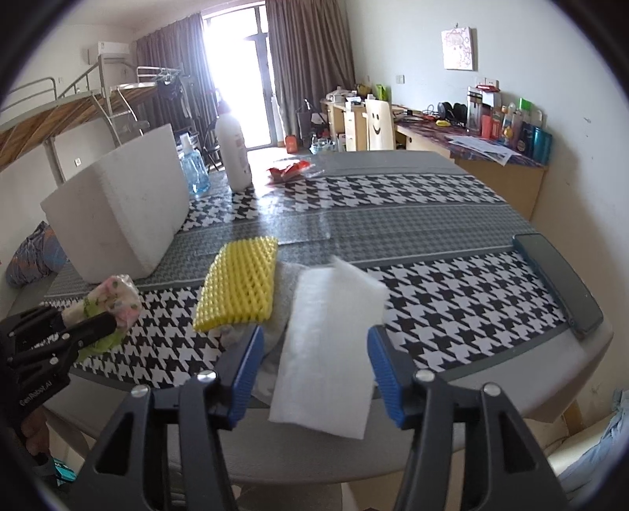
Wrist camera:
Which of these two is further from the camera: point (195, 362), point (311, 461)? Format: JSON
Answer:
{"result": "point (195, 362)"}
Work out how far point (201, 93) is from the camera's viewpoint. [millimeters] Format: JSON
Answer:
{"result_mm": 2593}
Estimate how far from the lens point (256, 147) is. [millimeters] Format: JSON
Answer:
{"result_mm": 3527}
